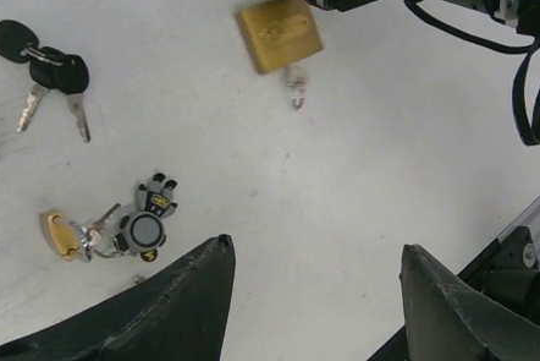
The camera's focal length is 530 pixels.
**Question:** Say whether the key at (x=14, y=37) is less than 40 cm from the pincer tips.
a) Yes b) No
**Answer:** a

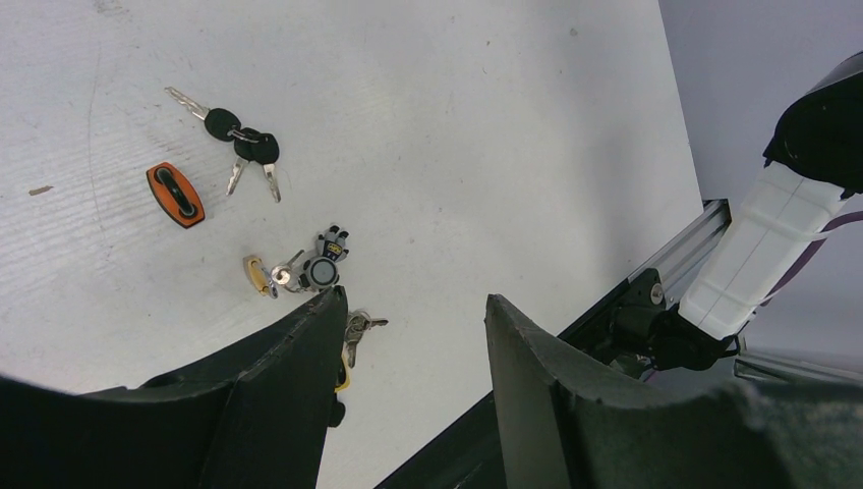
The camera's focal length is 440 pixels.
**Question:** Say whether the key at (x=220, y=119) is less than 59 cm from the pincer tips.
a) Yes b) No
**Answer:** a

